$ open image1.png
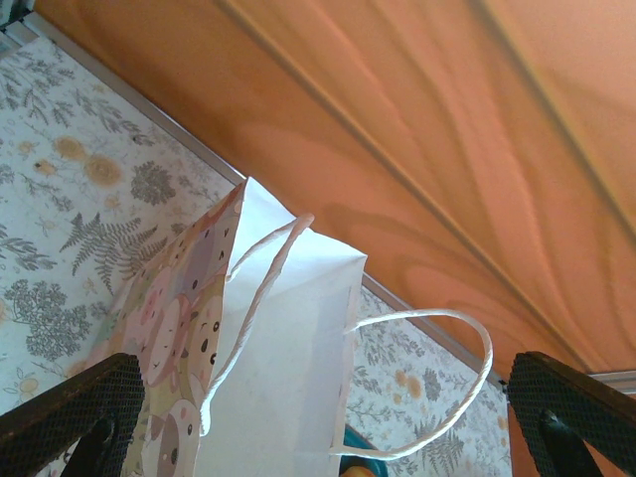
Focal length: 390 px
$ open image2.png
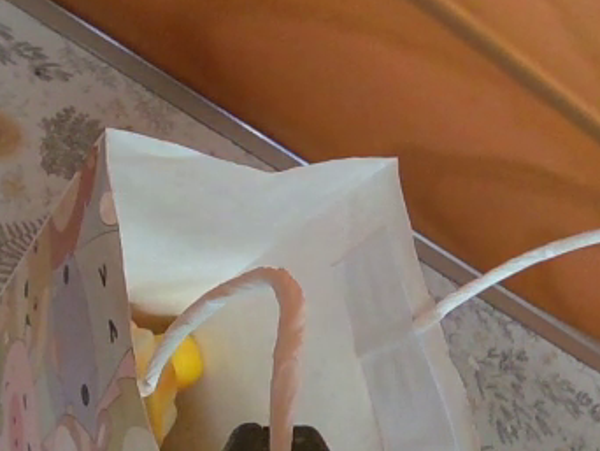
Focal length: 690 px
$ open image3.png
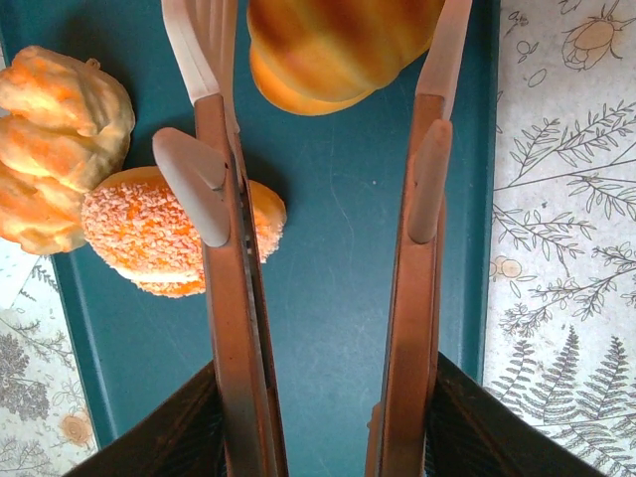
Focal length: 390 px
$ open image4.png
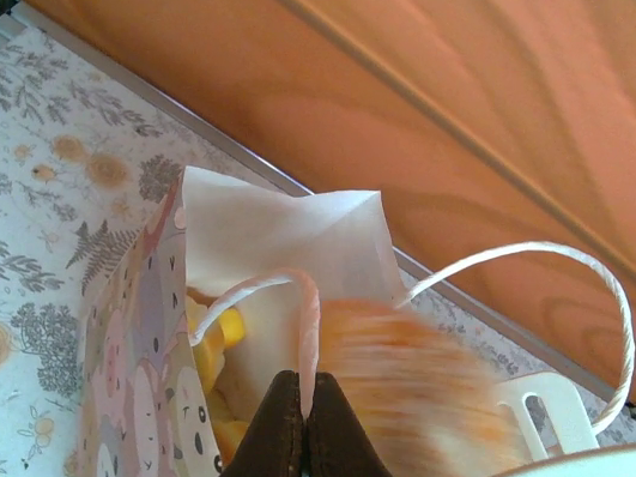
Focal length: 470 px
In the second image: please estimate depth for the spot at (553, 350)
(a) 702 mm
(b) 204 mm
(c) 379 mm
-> a
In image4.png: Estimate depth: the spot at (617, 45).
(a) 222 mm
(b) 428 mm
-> b
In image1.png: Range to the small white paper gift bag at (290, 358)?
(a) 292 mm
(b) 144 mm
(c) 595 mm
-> a
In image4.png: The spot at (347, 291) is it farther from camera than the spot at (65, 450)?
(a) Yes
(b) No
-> b
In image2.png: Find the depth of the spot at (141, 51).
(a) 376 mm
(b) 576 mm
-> b
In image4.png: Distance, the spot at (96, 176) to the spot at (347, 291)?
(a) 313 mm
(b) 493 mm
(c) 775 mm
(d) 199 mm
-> a
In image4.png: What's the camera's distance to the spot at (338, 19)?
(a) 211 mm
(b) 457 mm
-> b
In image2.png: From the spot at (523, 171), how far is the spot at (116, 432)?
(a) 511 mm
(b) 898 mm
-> a
